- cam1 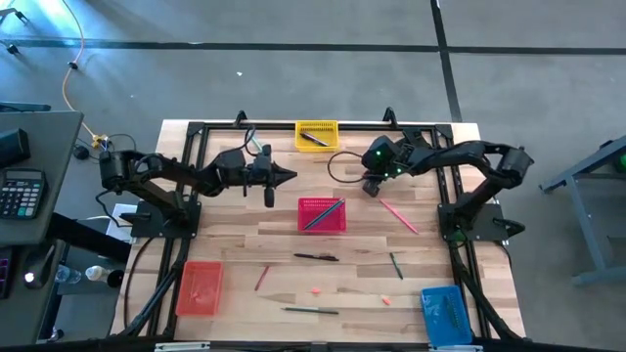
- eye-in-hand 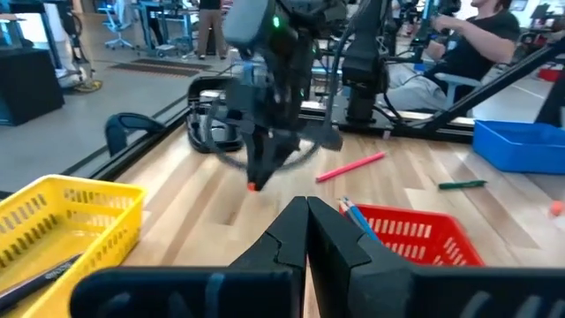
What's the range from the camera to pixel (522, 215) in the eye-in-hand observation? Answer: 38.0 centimetres
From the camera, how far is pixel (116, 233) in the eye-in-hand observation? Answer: 25.1 centimetres
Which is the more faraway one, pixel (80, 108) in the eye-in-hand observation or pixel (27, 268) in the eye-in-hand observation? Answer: pixel (80, 108) in the eye-in-hand observation
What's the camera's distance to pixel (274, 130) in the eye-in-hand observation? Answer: 32.2 centimetres
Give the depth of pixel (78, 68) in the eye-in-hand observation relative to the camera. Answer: 357.5 centimetres
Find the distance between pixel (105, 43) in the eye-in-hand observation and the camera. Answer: 496.1 centimetres
